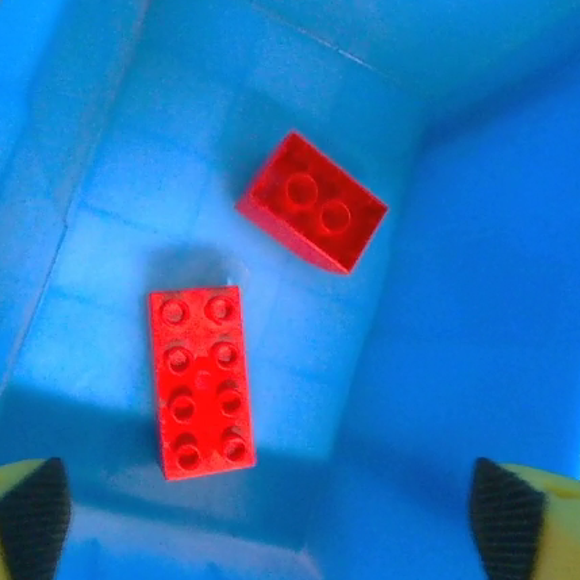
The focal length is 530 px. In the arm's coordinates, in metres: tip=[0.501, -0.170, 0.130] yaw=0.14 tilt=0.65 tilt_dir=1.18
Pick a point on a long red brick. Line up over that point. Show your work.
Long red brick: at (202, 377)
Where the gripper would land: (174, 415)
Gap right in the image: about 0.010 m
Gap up in the image: about 0.012 m
Image right, in the arm's axes = (cos(yaw), sin(yaw)) = (cos(0.14), sin(0.14)) = (0.990, 0.140)
Image up, in the arm's axes = (-sin(yaw), cos(yaw)) = (-0.140, 0.990)
Move = gap right * image right + gap up * image up = 0.010 * (0.990, 0.140) + 0.012 * (-0.140, 0.990) = (0.008, 0.013) m
Goal = tip + move = (0.501, -0.170) + (0.008, 0.013) = (0.509, -0.157) m
Length of the move = sqrt(0.008^2 + 0.013^2) = 0.015 m
Already lined up (within 0.02 m)? 0.015 < 0.02, so yes
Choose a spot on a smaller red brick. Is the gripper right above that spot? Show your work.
Smaller red brick: at (314, 215)
Where the gripper would land: (174, 415)
Gap right in the image: about 0.049 m
Gap up in the image: about 0.071 m
Image right, in the arm's axes = (cos(yaw), sin(yaw)) = (cos(0.14), sin(0.14)) = (0.990, 0.140)
Image up, in the arm's axes = (-sin(yaw), cos(yaw)) = (-0.140, 0.990)
Move = gap right * image right + gap up * image up = 0.049 * (0.990, 0.140) + 0.071 * (-0.140, 0.990) = (0.039, 0.077) m
Goal = tip + move = (0.501, -0.170) + (0.039, 0.077) = (0.540, -0.093) m
Length of the move = sqrt(0.039^2 + 0.077^2) = 0.086 m
Lined up (within 0.02 m)? 0.086 >= 0.02, so no
